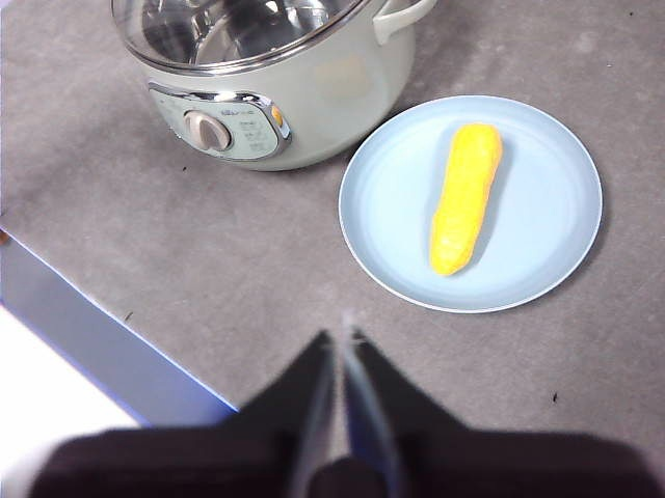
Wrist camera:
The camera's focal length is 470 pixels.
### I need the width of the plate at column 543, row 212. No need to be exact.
8 inches

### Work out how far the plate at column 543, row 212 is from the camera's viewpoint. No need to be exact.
15 inches

